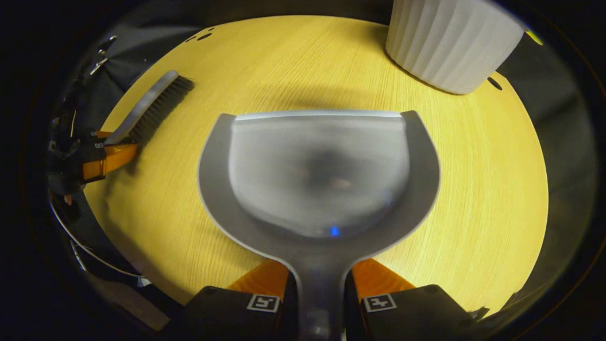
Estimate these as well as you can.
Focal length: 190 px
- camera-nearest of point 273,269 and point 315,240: Point 273,269.
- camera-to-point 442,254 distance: 12.5 centimeters.
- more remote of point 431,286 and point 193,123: Point 193,123.
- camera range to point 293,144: 17.5 centimeters.
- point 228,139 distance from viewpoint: 17.8 centimeters.
